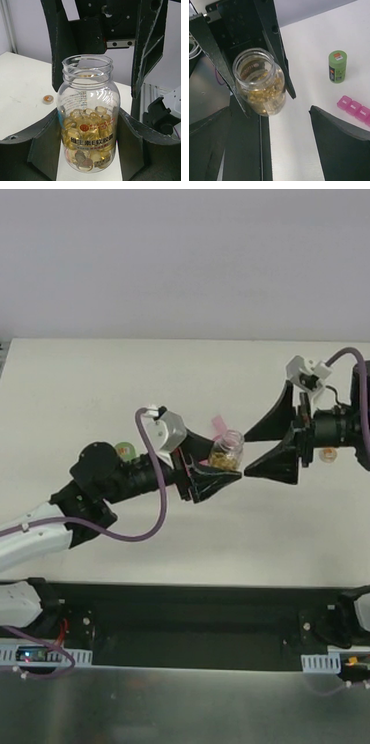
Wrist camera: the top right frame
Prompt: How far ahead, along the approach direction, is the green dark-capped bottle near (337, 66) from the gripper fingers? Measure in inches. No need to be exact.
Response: ~9 in.

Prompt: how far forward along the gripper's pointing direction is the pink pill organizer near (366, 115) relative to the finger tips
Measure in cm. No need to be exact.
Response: ~12 cm.

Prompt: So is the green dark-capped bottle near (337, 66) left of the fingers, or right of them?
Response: Right.

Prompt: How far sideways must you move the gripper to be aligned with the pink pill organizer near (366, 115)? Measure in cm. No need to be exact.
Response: Right by 25 cm.

